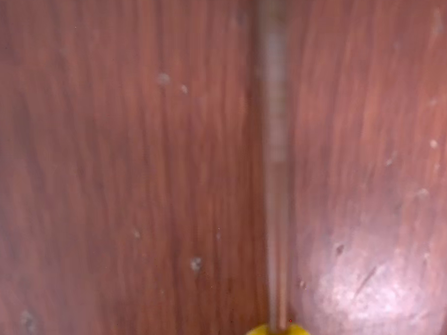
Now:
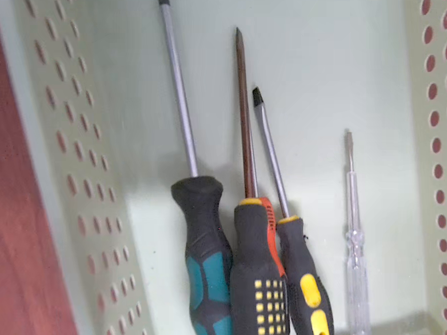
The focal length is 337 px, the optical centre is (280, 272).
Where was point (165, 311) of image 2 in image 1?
out of view
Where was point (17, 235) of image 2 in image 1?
out of view
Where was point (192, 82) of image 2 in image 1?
out of view
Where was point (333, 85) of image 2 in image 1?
out of view
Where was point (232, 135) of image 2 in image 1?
out of view
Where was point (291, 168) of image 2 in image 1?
out of view
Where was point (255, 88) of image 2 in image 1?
out of view
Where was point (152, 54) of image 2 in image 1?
out of view
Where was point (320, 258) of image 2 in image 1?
out of view
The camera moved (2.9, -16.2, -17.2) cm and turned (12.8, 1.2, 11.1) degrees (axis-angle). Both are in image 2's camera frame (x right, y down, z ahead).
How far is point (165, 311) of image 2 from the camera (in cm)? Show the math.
Match in image 1: out of view, so can't triangulate
Estimated depth: about 21.4 cm
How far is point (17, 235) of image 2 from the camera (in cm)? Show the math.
Match in image 1: out of view, so can't triangulate
Estimated depth: about 19.5 cm
